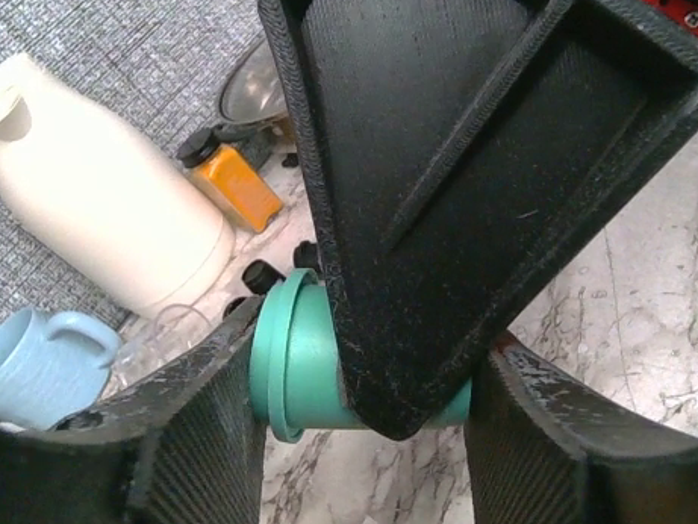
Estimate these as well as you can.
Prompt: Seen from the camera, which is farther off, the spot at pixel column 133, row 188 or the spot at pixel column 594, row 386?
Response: the spot at pixel column 133, row 188

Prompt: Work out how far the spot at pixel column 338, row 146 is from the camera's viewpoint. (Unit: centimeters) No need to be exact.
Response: 10 centimetres

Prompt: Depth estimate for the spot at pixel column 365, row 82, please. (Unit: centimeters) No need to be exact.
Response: 9 centimetres

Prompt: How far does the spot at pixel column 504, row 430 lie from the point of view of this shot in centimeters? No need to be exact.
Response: 9 centimetres

